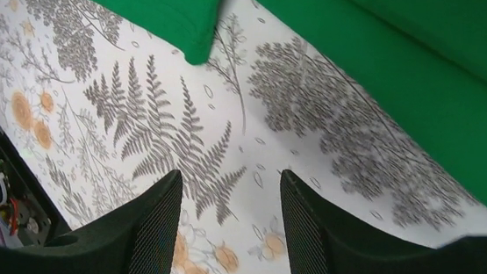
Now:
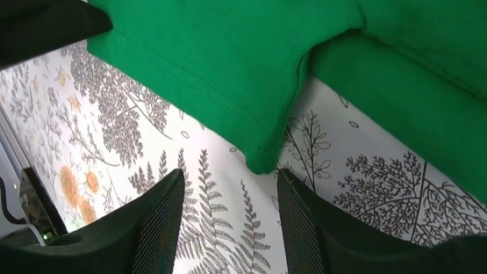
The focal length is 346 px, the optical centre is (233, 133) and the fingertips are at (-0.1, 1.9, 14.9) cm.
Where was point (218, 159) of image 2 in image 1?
[163, 60]
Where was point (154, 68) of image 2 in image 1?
out of view
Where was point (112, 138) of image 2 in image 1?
[67, 56]
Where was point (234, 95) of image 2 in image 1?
[176, 4]
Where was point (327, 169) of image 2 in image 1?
[244, 57]
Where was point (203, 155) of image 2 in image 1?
[150, 60]
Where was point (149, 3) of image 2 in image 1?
out of view
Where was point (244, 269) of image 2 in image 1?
[183, 150]
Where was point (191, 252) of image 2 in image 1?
[140, 147]
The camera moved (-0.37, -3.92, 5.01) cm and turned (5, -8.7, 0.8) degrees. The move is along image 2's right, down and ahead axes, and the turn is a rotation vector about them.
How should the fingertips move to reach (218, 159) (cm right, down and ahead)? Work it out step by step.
In image 1: (163, 60)
Lens distortion: small
Without the rotation = (163, 60) rotated by (-5, 8.7, -0.8) degrees = (216, 93)
Shift in y = 93 - 159 = -66 px
Pixels from centre = 93 - 133 = -40 px
Depth = (focal length * move down - pixels from centre * move ahead) / shift = (346 * (-3.92) - (-40) * 5.01) / (-66) = (-1356.32 - (-200.4)) / (-66) = -1155.92 / (-66) = 17.5 cm
Right of the camera = (x - centre x) * depth / focal length = (218 - 233) * 17.5 / 346 = -0.8 cm
Down from the camera = (y - centre y) * depth / focal length = (159 - 133) * 17.5 / 346 = 1.3 cm
From the fingertips = (right, down, depth) - fingertips = (-0.8, 1.3, 17.5) - (-0.1, 1.9, 14.9) = (-0.7, -0.6, 2.6) cm
Would closing now pinch that exact spot? no
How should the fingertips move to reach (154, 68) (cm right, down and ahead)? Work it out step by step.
In image 1: out of view, so can't triangulate
Depth: about 19.7 cm
Right of the camera = (x - centre x) * depth / focal length = (154 - 233) * 19.7 / 346 = -4.5 cm
Down from the camera = (y - centre y) * depth / focal length = (68 - 133) * 19.7 / 346 = -3.7 cm
From the fingertips = (right, down, depth) - fingertips = (-4.5, -3.7, 19.7) - (-0.1, 1.9, 14.9) = (-4.4, -5.6, 4.8) cm
Would closing now pinch that exact spot? no
